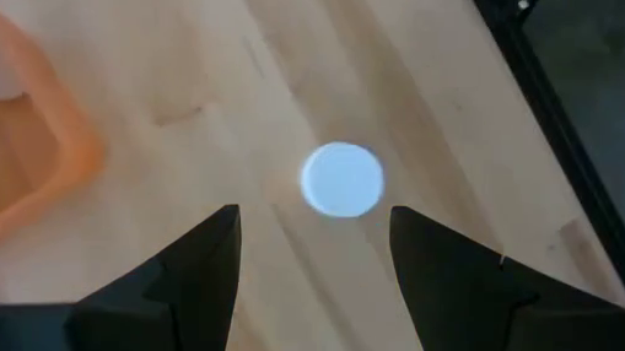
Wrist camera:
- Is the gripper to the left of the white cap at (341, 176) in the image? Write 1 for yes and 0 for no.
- 1
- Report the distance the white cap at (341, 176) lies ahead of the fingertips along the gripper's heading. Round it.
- 9 cm
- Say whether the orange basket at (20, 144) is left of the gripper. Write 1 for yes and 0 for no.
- 1
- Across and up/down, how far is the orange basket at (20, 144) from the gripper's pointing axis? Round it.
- left: 18 cm, then down: 3 cm
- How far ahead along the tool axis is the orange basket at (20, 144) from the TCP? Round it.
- 15 cm
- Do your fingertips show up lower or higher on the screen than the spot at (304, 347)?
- higher
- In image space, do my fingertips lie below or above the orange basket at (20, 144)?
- below
